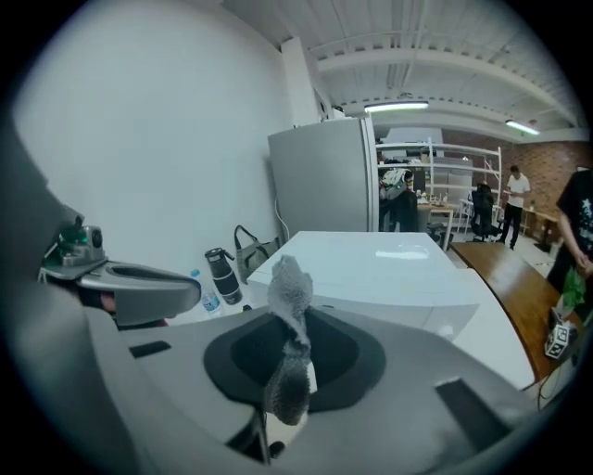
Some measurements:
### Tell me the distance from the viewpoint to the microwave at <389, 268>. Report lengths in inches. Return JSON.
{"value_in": 10.0}

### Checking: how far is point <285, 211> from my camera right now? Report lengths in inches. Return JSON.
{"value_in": 32.0}

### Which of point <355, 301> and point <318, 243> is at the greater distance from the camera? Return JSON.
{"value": "point <318, 243>"}

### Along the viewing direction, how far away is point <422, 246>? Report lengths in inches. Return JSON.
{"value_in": 11.7}

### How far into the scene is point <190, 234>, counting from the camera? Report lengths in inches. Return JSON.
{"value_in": 18.0}

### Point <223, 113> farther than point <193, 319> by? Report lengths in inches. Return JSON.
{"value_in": 4.5}

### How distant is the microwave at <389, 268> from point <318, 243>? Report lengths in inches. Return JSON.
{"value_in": 8.3}

